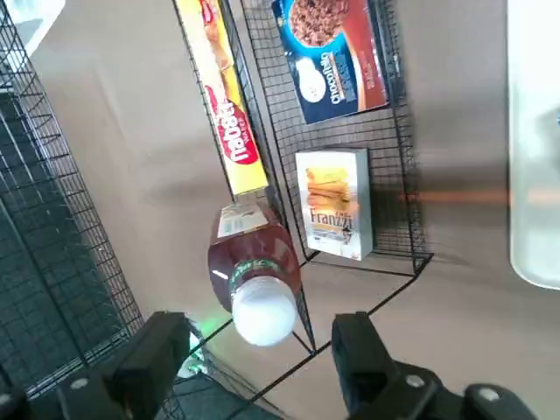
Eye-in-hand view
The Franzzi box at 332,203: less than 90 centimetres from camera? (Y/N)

Y

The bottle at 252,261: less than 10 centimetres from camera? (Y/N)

N

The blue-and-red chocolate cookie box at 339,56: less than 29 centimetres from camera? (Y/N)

N

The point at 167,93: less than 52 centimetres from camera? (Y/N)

N

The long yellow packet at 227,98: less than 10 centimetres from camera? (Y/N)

N

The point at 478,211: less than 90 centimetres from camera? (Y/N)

Y

